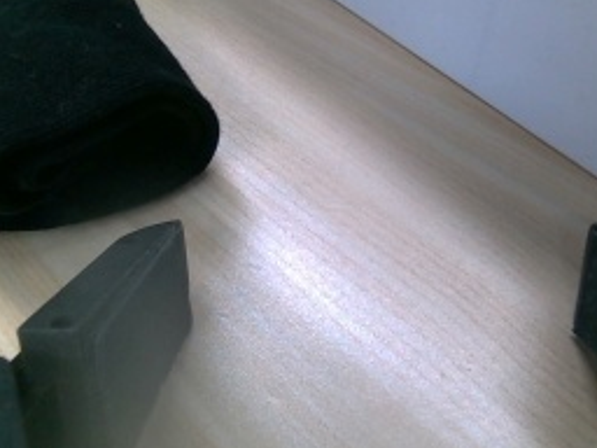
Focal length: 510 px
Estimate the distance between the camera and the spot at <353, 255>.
I'd estimate 109mm.
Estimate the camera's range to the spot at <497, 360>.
Roughly 97mm from the viewpoint.
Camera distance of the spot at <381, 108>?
I'd say 128mm.
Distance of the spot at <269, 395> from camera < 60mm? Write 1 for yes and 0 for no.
0
